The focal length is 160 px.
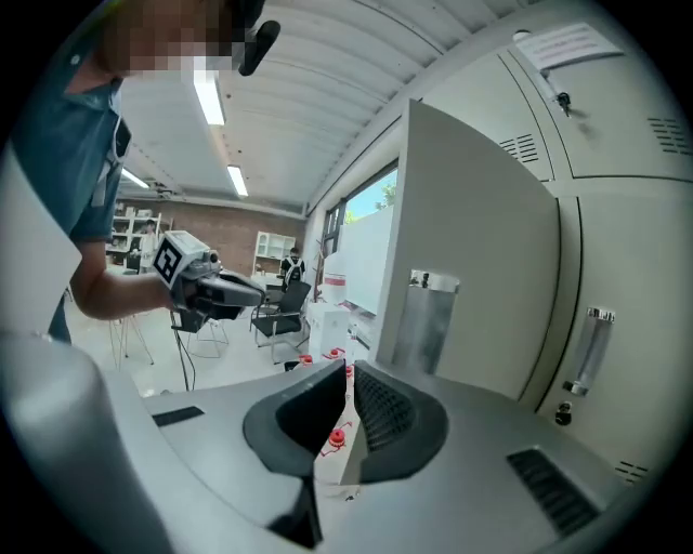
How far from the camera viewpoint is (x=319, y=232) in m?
4.033

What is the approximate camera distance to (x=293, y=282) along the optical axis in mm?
2300

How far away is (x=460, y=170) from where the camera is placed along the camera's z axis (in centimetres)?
28.3

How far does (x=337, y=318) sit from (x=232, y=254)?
426.9cm

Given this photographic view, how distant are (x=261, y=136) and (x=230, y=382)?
3.191 metres

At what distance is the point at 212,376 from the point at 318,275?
2899 mm

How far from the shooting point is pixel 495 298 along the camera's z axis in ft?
0.718

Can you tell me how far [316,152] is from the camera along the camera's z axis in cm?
216.6

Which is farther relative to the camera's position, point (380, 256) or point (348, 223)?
point (348, 223)

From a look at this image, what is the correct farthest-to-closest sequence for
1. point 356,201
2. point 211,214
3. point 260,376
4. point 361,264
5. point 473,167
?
point 211,214
point 356,201
point 361,264
point 260,376
point 473,167

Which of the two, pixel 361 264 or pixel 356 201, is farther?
pixel 356 201

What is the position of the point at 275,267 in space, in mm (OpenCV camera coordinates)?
(-2181, -310, 4584)

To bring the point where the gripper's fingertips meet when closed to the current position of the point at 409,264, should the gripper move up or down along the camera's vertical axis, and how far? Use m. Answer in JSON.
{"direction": "up", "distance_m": 0.087}

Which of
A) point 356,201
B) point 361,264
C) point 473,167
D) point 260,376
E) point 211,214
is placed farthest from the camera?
point 211,214

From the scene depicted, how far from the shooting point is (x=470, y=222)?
0.269 metres

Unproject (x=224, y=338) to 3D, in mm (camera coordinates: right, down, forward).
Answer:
(-1901, 913, 2060)

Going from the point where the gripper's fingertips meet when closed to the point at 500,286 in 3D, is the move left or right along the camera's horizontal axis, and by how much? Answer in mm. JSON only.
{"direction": "right", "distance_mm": 256}

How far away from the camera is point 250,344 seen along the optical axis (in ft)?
6.941

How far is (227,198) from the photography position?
3.655 m

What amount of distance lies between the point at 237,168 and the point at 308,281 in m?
2.817

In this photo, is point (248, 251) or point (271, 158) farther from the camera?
point (248, 251)

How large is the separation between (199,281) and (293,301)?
6.573 feet

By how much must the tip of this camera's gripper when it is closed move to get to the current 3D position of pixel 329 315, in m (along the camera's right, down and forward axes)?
(-0.179, 0.296, 1.401)

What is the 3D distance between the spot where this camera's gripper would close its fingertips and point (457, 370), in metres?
0.294

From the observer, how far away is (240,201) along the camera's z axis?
150.59 inches

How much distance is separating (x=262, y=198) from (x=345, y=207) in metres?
2.757

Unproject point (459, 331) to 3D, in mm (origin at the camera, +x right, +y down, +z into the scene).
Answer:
(209, 102, 269)
